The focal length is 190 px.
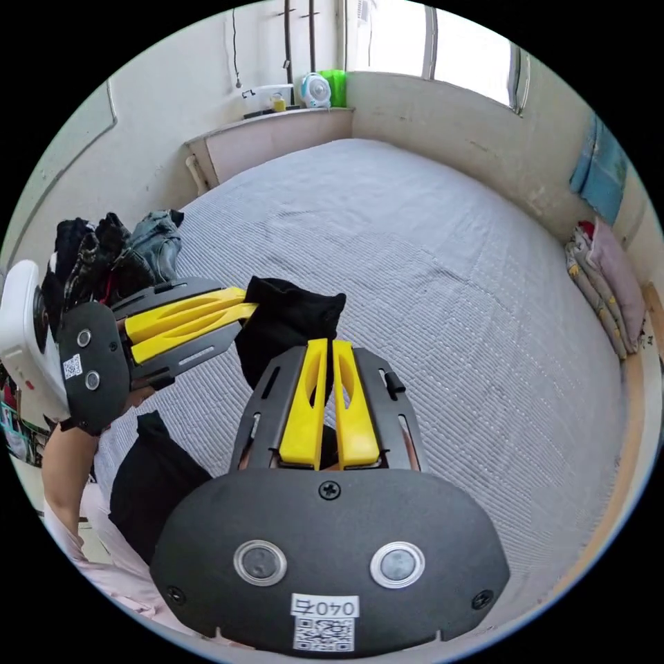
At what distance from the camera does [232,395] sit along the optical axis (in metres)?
0.292

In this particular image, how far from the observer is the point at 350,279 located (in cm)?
39.0

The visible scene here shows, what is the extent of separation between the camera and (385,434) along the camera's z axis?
0.064 metres

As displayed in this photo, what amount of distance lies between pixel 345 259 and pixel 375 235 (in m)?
0.126

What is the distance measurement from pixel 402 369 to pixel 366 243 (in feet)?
1.036

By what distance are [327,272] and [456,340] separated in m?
0.298

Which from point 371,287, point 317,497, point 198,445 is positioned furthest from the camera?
point 371,287

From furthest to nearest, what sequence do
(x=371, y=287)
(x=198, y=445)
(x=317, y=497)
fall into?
(x=371, y=287) > (x=198, y=445) > (x=317, y=497)

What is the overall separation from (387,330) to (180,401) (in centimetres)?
40.8

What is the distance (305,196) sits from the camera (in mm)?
545

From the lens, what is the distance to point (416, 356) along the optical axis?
1.049ft

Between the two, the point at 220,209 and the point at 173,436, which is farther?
the point at 220,209

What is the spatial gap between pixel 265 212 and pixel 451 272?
0.559m

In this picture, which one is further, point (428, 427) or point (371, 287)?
point (371, 287)

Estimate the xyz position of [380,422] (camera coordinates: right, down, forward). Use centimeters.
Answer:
(1.8, 3.2, 6.8)

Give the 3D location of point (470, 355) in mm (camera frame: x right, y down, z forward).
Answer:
(268, 33, 317)

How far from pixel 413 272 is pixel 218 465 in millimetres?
536

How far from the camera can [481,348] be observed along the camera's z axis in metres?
0.322

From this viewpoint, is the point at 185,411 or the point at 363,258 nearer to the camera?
the point at 185,411

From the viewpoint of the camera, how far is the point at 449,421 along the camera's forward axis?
27.1 centimetres

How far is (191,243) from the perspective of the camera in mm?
466

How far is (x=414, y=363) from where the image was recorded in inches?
12.38

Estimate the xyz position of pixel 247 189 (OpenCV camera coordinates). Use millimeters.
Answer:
(-346, -603, 601)
